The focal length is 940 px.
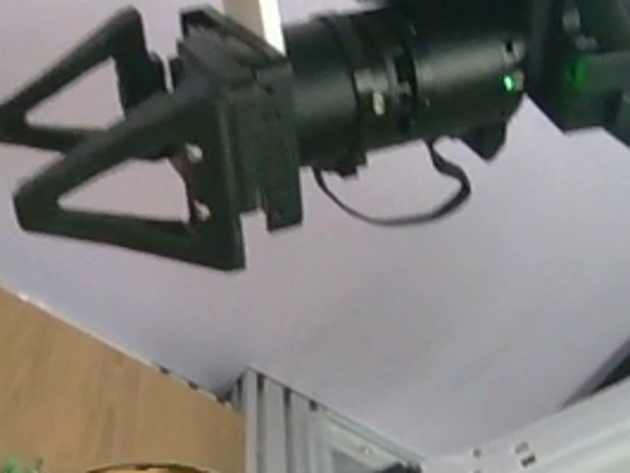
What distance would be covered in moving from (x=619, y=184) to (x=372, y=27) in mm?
503

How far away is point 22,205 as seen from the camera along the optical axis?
30.7cm

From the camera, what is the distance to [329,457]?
2.762 feet

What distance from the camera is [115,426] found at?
69.3cm

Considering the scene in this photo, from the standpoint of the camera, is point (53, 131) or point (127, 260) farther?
point (127, 260)

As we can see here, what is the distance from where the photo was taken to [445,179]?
800 millimetres

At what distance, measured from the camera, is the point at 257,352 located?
0.873m

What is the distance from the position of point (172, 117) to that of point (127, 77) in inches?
4.26

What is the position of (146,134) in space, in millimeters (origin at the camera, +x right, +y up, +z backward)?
(-55, 33, -304)

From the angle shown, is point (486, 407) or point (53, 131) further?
point (486, 407)

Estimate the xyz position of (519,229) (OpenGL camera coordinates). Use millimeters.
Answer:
(168, 4, -833)

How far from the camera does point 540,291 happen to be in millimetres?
862

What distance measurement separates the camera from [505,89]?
0.386 metres

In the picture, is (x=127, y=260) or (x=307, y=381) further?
(x=307, y=381)

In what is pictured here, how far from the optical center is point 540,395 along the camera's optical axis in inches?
36.18

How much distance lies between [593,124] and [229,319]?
512 mm

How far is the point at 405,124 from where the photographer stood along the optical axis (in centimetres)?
37.7

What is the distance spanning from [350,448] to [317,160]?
0.559 metres

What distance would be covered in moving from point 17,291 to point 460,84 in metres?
0.561

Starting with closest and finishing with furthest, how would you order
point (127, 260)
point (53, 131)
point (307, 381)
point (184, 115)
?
point (184, 115) → point (53, 131) → point (127, 260) → point (307, 381)

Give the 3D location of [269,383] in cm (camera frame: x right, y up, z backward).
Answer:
(-4.3, -13.9, -88.1)

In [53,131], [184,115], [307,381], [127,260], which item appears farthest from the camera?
[307,381]

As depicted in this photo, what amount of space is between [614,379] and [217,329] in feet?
1.191
